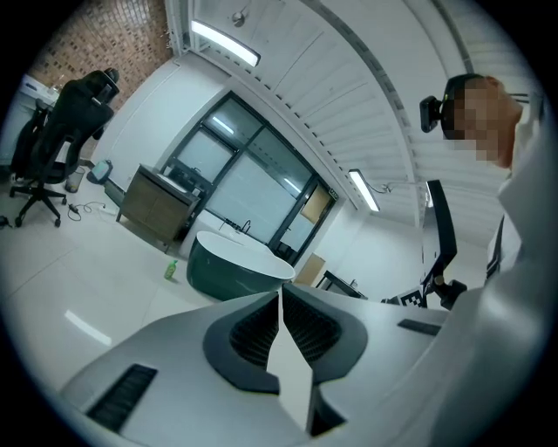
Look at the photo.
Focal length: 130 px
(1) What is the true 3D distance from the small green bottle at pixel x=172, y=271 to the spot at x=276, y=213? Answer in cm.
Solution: About 211 cm, straight-line.
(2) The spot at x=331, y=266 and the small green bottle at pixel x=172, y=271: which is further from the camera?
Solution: It would be the spot at x=331, y=266.
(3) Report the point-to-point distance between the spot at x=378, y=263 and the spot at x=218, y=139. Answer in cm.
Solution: My estimate is 400 cm.
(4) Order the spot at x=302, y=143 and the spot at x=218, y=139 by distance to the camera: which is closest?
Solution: the spot at x=218, y=139
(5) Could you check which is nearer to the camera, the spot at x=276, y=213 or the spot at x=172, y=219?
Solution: The nearer one is the spot at x=172, y=219.
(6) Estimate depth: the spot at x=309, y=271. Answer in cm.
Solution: About 306 cm.
